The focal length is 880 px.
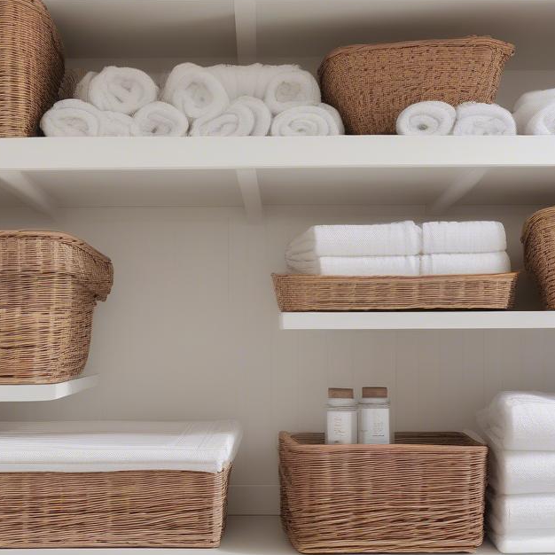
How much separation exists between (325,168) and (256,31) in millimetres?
363

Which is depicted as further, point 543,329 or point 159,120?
point 543,329

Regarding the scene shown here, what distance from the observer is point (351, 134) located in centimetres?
165

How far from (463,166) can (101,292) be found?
71cm

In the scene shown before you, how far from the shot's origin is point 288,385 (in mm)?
1822

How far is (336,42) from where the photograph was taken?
177 cm

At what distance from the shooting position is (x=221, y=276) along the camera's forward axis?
1.83 meters

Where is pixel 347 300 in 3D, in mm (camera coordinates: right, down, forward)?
(117, 38, 1475)

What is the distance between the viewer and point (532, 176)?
1.58 metres

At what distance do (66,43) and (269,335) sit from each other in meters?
0.71

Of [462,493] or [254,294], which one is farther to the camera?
[254,294]

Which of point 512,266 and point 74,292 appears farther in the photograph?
point 512,266

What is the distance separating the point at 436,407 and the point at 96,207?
0.82 metres

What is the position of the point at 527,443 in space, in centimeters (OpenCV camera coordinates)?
(41, 27, 146)

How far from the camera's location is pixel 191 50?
1798mm

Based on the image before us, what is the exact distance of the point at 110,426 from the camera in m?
1.69

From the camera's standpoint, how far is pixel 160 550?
1430mm

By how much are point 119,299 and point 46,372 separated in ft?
1.32

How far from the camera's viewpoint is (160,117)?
4.99 ft

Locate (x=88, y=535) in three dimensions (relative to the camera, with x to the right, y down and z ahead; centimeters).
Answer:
(-32, 43, 143)

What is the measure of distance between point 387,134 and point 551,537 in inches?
29.3
